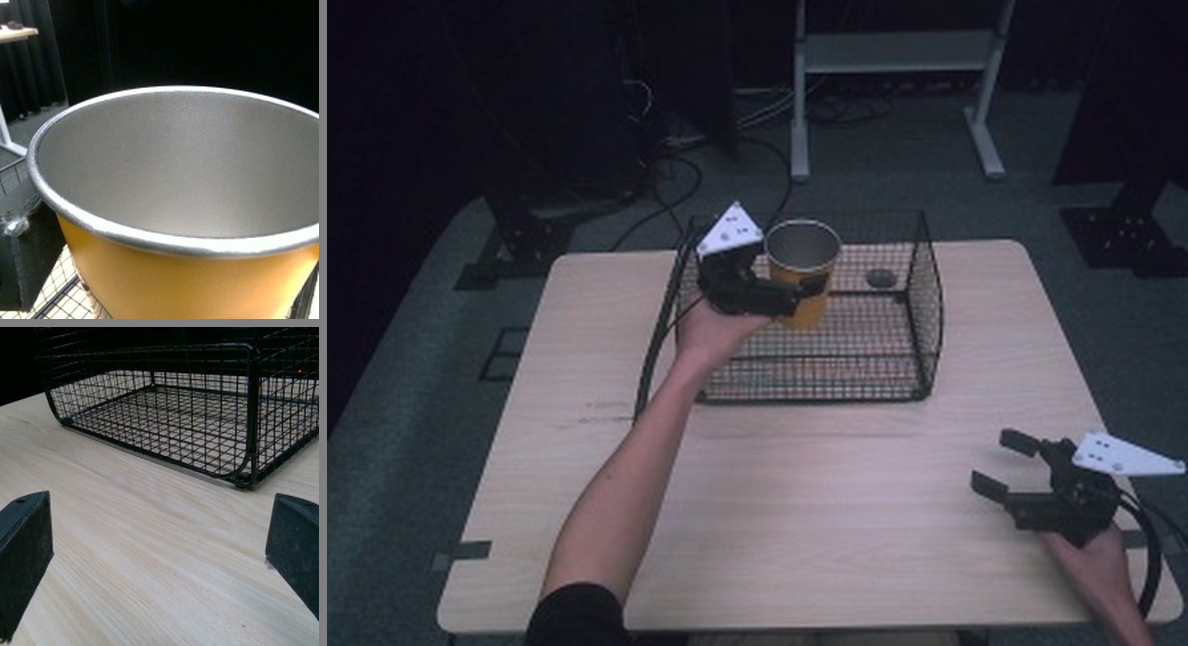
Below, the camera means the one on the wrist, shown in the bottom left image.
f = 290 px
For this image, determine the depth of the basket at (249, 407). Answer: 19.4 centimeters
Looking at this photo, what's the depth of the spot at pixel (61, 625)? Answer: 14.8 centimeters
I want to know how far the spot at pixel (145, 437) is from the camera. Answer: 32.8 centimeters
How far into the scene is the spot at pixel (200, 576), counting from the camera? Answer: 16.8 centimeters
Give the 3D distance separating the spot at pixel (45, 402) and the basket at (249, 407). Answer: 47.6 centimeters
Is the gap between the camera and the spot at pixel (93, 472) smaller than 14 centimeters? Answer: No
